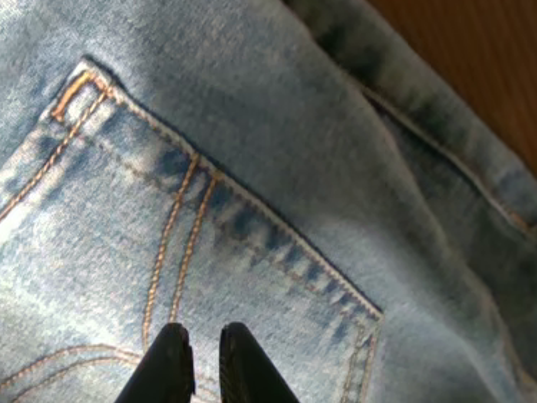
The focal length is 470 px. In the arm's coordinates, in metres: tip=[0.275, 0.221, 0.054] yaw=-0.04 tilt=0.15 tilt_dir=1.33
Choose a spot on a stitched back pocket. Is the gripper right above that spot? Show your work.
Stitched back pocket: pixel (113, 241)
Going straight down, the gripper lands at: (199, 276)
Gap right in the picture ≈ -0.022 m
Gap up in the picture ≈ 0.011 m
Picture right, in the arm's axes = (cos(yaw), sin(yaw)) = (cos(-0.04), sin(-0.04)) = (0.999, -0.040)
Picture up, in the arm's axes = (-sin(yaw), cos(yaw)) = (0.040, 0.999)
Move = gap right · picture right + gap up · picture up = -0.022 · (0.999, -0.040) + 0.011 · (0.040, 0.999) = (-0.022, 0.012) m
Target = tip + move = (0.275, 0.221) + (-0.022, 0.012) = (0.253, 0.233) m
Length of the move = √((-0.022)² + 0.012²) = 0.025 m
Lined up (within 0.02 m)? 0.025 ≥ 0.02, so no
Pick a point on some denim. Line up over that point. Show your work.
Denim: pixel (105, 134)
Going straight down, the gripper lands at: (199, 276)
Gap right in the picture ≈ -0.022 m
Gap up in the picture ≈ 0.039 m
Picture right, in the arm's axes = (cos(yaw), sin(yaw)) = (cos(-0.04), sin(-0.04)) = (0.999, -0.040)
Picture up, in the arm's axes = (-sin(yaw), cos(yaw)) = (0.040, 0.999)
Move = gap right · picture right + gap up · picture up = -0.022 · (0.999, -0.040) + 0.039 · (0.040, 0.999) = (-0.020, 0.040) m
Target = tip + move = (0.275, 0.221) + (-0.020, 0.040) = (0.255, 0.261) m
Length of the move = √((-0.020)² + 0.040²) = 0.045 m
Lined up to begin with (within 0.02 m)? 0.045 ≥ 0.02, so no
